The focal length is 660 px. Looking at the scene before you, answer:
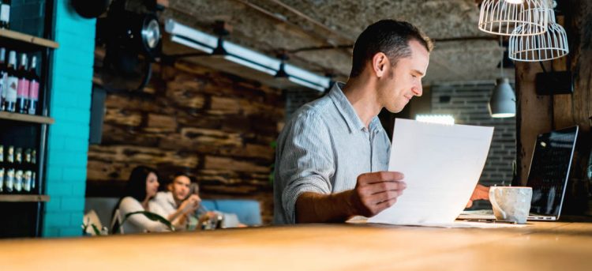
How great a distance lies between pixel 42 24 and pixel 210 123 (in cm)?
479

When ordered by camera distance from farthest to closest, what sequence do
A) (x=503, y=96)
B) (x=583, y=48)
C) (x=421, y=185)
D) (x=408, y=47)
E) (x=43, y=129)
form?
(x=503, y=96) → (x=43, y=129) → (x=583, y=48) → (x=408, y=47) → (x=421, y=185)

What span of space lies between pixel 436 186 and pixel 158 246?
2.65 ft

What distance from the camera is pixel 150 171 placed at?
5.86 meters

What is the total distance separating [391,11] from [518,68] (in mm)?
2673

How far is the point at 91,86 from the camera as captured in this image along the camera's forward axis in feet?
11.9

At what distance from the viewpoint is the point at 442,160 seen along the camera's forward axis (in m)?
1.42

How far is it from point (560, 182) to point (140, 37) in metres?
2.76

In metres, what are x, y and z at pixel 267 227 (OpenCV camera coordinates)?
(-0.05, 0.17, 1.23)

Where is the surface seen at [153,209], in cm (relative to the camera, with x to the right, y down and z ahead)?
(-123, 64, 570)

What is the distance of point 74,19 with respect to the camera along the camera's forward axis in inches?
137

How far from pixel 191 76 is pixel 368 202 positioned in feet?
21.6

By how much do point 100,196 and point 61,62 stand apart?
351cm

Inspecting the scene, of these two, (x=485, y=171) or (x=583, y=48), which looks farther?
(x=485, y=171)

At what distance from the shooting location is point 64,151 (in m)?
3.44

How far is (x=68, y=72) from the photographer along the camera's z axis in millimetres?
3449

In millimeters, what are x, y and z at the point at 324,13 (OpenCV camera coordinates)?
(233, -1010, 5508)

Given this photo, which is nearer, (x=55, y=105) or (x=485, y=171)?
(x=55, y=105)

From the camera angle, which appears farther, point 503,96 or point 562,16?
point 503,96

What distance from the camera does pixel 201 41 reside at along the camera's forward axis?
561cm

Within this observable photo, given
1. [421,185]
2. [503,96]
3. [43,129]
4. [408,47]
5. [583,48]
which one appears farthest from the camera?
[503,96]

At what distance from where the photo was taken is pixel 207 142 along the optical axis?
8.10 m

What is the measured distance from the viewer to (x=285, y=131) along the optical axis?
189cm
